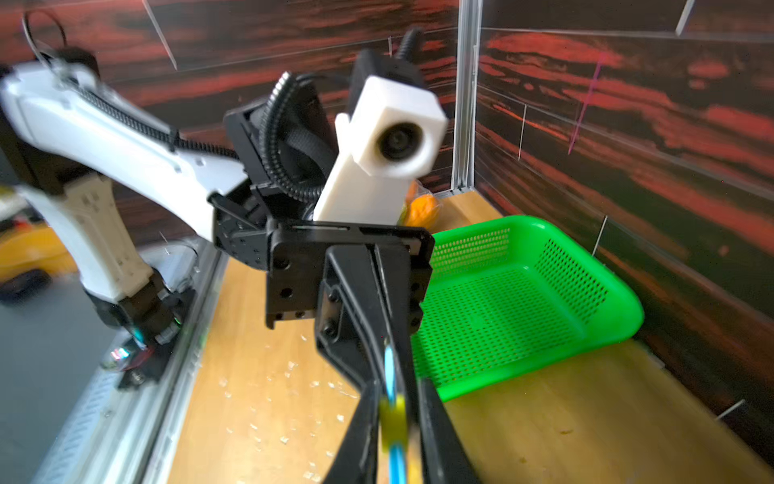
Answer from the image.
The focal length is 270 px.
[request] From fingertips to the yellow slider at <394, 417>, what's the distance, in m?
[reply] approx 0.007 meters
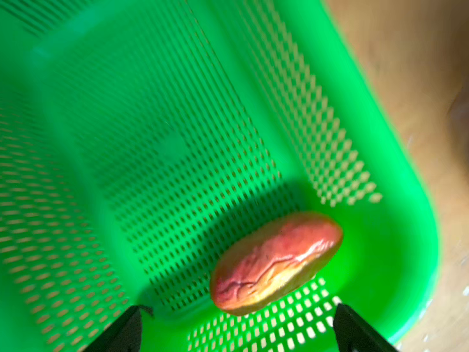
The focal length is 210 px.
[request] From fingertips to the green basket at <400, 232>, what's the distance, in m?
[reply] approx 0.105 meters
